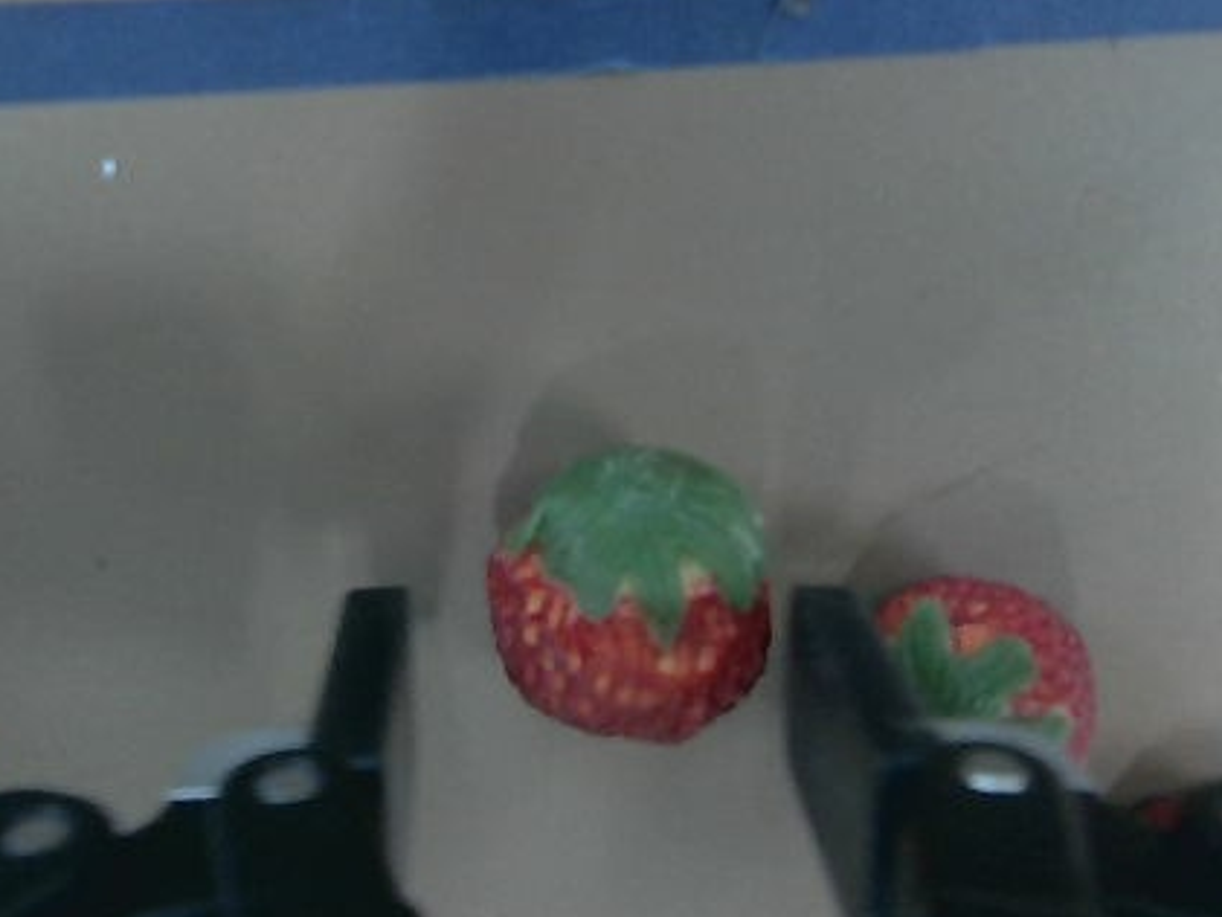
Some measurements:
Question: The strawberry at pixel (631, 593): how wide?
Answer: roughly 1.2in

